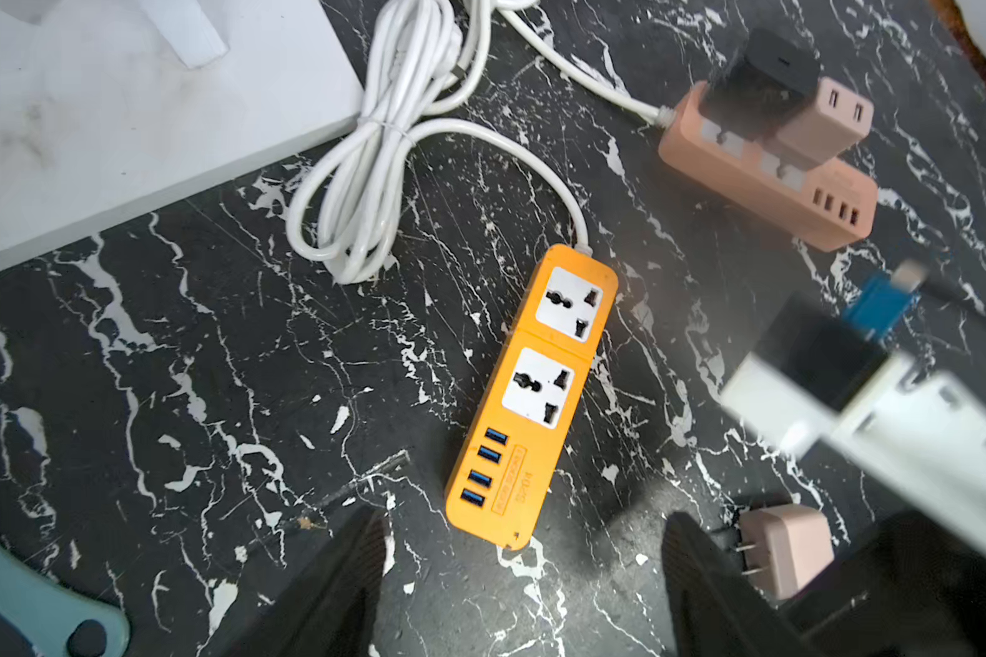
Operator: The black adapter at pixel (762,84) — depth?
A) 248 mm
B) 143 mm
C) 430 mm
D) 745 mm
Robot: A)
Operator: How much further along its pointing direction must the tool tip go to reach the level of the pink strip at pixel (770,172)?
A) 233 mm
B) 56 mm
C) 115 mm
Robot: A)
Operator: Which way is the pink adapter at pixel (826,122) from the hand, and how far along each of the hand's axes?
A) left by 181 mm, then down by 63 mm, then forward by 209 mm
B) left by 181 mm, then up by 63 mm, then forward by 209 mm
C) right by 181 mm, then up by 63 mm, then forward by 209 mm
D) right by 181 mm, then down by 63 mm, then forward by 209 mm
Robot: C)
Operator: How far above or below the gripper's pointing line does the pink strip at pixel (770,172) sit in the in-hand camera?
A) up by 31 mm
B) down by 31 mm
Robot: A)
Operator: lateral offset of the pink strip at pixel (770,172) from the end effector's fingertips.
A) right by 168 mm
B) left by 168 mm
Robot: A)
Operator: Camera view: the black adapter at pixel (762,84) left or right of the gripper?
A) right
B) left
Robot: A)
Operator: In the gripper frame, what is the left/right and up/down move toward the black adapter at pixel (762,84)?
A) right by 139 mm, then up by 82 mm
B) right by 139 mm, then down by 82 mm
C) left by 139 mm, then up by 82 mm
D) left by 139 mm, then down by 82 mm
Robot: A)
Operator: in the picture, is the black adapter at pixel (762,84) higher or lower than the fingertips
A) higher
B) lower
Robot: A)
